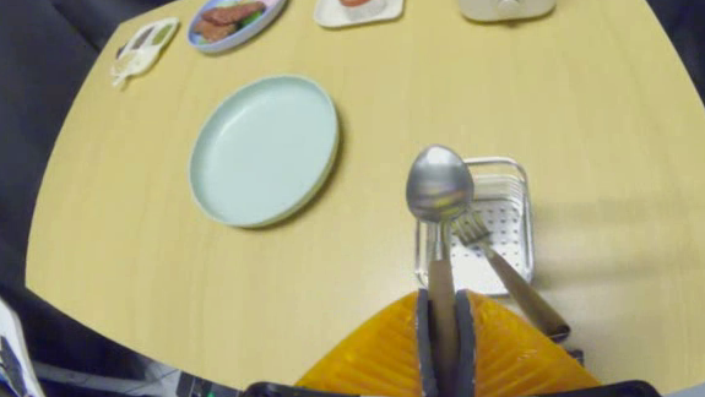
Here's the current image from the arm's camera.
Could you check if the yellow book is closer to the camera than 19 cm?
No yellow book in view.
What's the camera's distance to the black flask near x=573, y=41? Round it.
No black flask in this image.
Is a wooden table visible?
Yes.
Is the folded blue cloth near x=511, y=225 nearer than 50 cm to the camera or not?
Not visible.
Find a pale green plate and give the pixel.
x=264, y=151
